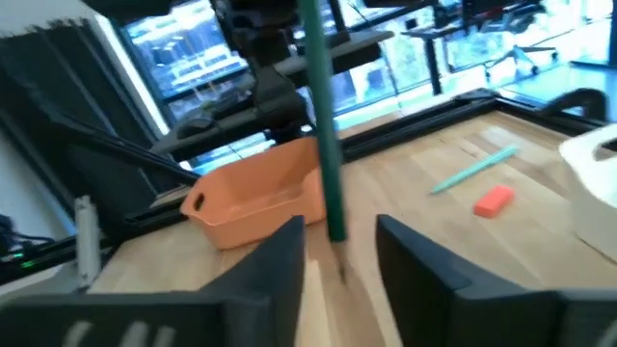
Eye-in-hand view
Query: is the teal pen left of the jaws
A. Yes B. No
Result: B
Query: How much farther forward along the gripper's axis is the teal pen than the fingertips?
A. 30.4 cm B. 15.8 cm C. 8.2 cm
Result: A
